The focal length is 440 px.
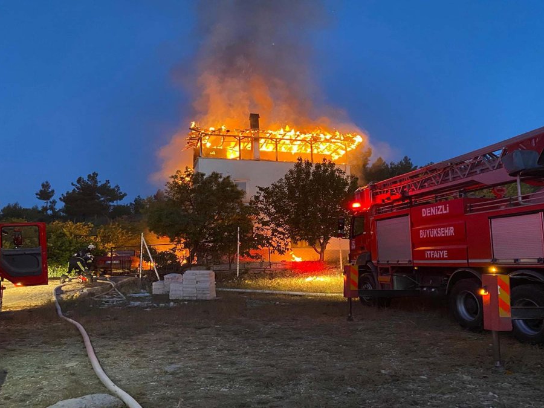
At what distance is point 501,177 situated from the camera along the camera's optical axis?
7617mm

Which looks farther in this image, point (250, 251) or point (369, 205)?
point (250, 251)

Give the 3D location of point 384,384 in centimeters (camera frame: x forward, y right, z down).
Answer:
(464, 119, 191)

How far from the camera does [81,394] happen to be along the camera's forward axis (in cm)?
449

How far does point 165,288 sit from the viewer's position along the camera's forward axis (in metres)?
14.7

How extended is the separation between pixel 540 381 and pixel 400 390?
1588 millimetres

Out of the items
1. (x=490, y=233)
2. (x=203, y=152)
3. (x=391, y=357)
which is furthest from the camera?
(x=203, y=152)

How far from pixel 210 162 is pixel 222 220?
6.34m

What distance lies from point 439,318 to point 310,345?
139 inches

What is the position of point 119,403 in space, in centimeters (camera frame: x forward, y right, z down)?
(413, -139, 184)

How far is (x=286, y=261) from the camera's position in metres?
23.3

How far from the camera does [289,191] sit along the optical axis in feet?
75.3

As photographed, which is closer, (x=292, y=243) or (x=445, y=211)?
(x=445, y=211)

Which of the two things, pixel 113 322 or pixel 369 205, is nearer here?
pixel 113 322

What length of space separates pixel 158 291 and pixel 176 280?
3.34 ft

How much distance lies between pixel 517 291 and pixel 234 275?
14.1m

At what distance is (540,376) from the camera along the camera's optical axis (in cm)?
482

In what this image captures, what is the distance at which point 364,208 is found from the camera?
37.7 feet

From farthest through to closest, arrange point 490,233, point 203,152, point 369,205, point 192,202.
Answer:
point 203,152, point 192,202, point 369,205, point 490,233

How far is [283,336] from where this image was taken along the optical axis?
288 inches

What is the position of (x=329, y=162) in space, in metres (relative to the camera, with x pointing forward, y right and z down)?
(24.44, 3.18, -2.31)

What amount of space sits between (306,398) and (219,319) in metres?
5.22

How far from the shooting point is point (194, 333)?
7.73m
